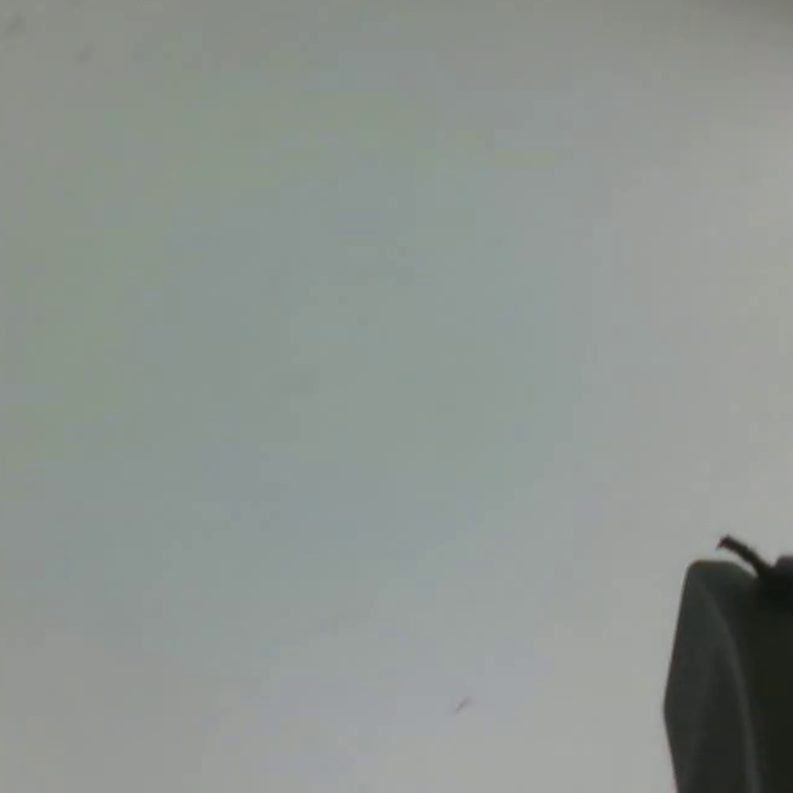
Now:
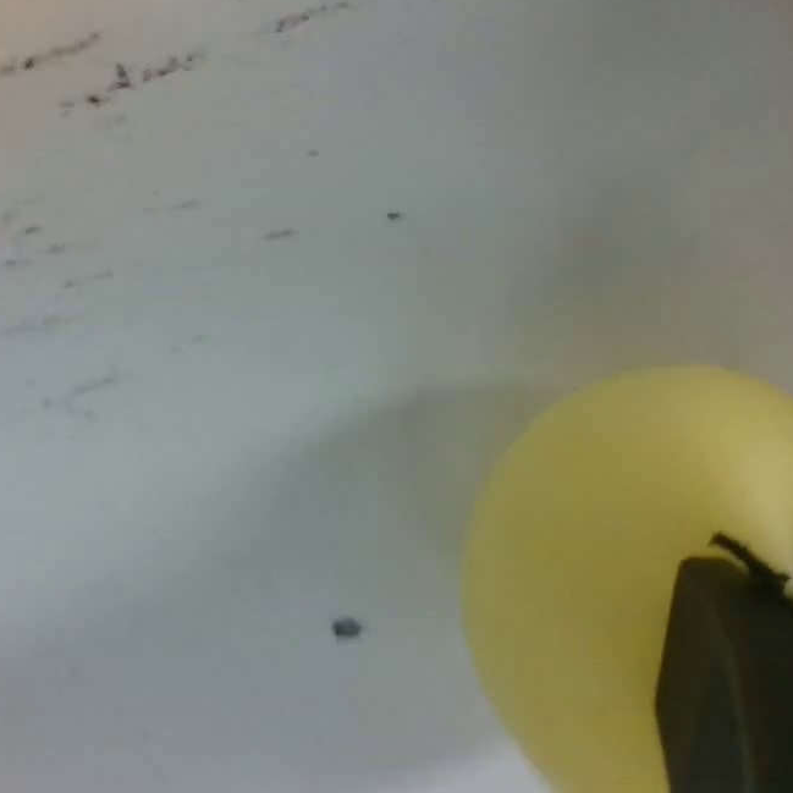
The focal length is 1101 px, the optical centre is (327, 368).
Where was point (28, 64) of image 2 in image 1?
out of view
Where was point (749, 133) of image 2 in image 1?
out of view
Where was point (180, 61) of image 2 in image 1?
out of view
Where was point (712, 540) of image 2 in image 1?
moved
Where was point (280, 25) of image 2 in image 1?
out of view
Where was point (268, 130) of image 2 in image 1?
out of view
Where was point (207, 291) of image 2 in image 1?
out of view
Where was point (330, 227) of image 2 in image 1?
out of view
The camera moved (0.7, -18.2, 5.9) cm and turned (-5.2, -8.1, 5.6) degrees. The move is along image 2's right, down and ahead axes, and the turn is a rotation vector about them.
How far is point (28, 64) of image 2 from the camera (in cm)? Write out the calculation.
Match in image 1: out of view, so can't triangulate
Depth by eye ≈ 12.9 cm
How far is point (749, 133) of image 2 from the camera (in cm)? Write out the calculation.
Match in image 1: out of view, so can't triangulate
Depth by eye ≈ 13.5 cm
